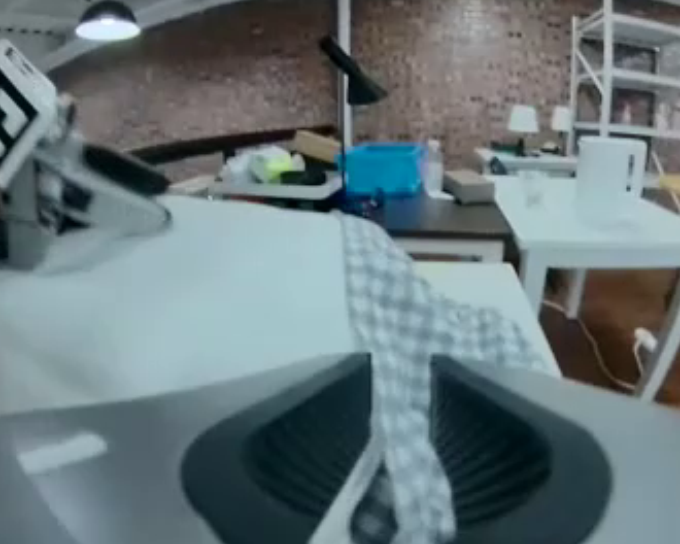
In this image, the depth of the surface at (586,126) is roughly one hundred seventy-nine centimetres.
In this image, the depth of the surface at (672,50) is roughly one hundred thirty-eight centimetres.
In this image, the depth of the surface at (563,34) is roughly one hundred seventy-seven centimetres.
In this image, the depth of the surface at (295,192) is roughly eighty-two centimetres.
